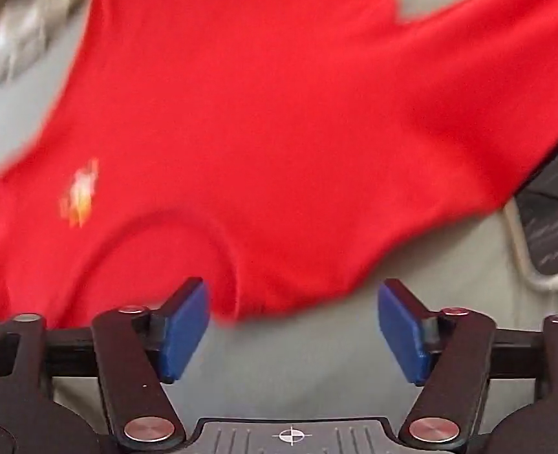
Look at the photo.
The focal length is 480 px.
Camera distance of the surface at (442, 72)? 11in.
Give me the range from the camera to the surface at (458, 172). 9in.
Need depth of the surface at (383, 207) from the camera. 10in.
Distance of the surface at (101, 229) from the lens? 13in.
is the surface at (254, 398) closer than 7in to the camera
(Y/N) N.
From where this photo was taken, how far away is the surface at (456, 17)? 11in.
